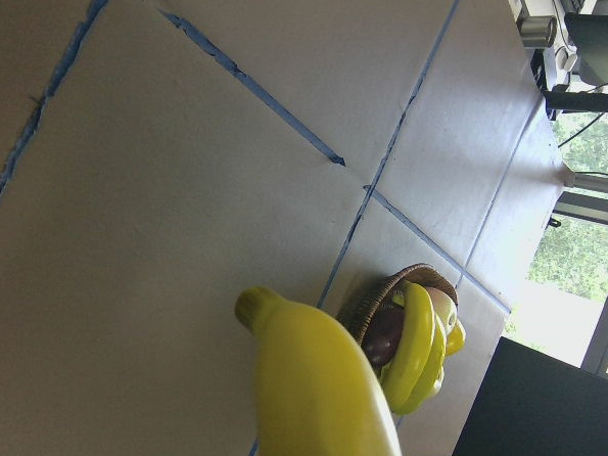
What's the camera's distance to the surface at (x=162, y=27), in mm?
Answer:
367
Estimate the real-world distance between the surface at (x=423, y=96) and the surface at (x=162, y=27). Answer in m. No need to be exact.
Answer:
0.40
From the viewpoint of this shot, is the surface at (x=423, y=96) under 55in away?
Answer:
yes
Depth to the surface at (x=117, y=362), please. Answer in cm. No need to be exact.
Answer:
41
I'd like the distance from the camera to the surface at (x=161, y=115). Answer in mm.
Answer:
385
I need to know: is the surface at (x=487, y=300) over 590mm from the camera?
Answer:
yes
